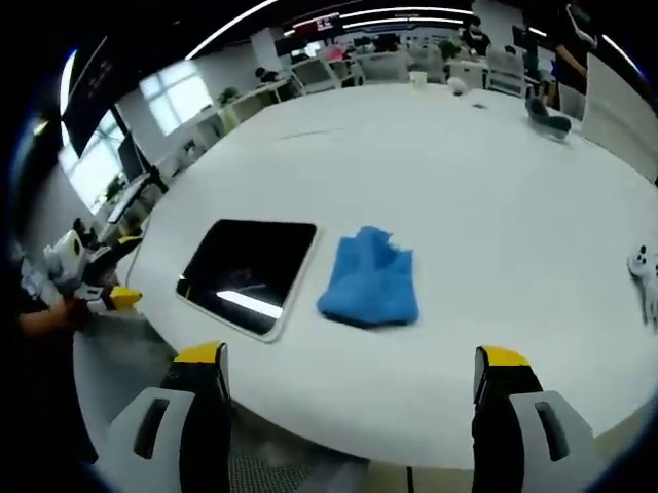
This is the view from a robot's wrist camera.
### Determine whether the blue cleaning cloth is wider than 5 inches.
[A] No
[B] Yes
[A] No

